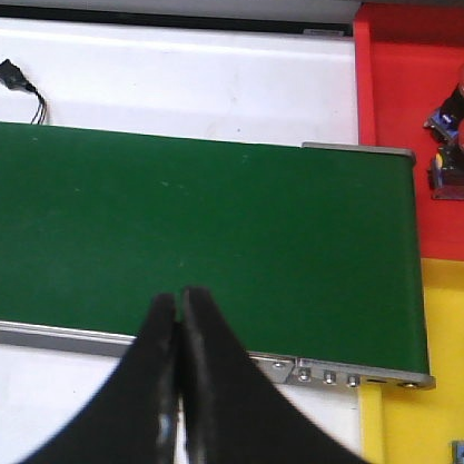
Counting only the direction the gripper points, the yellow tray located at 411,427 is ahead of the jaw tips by 0.18m.
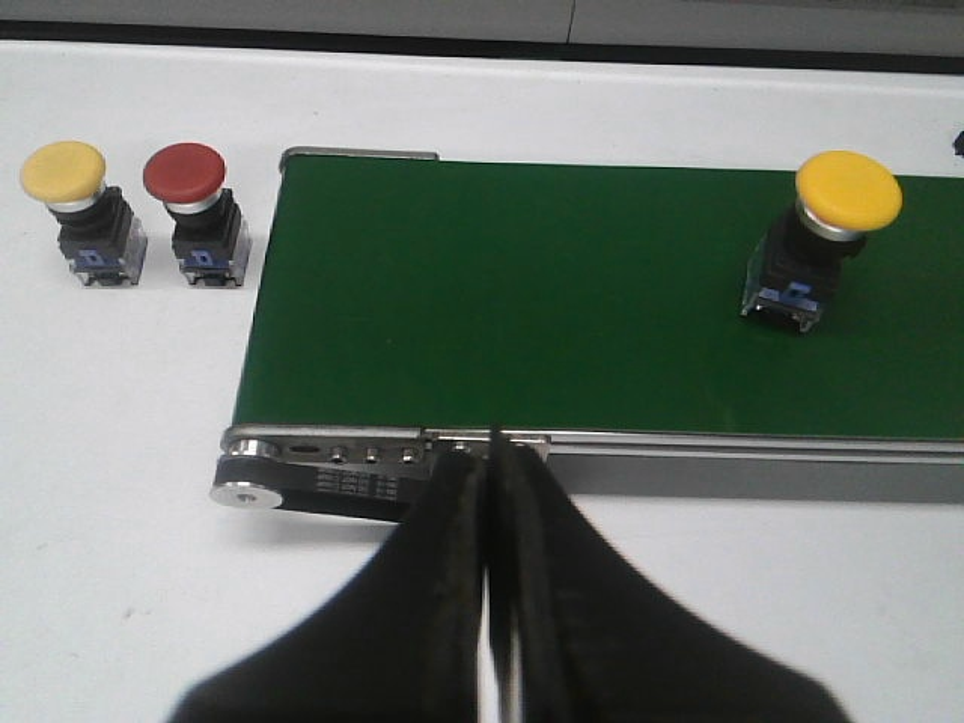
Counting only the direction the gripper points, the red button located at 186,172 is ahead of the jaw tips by 0.27m.
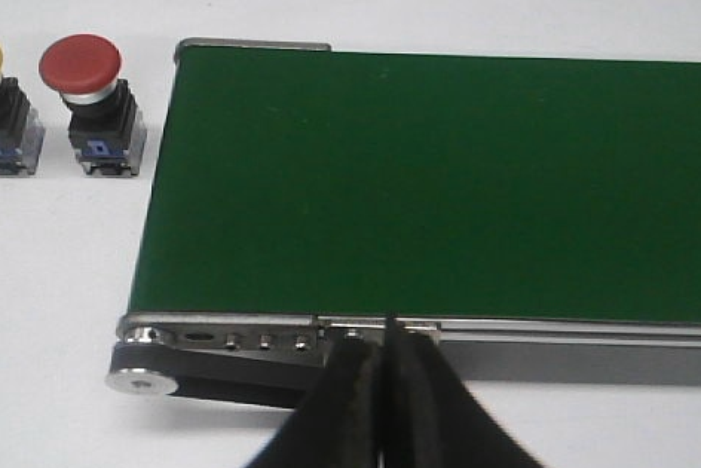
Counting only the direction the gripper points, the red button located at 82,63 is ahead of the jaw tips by 0.27m.
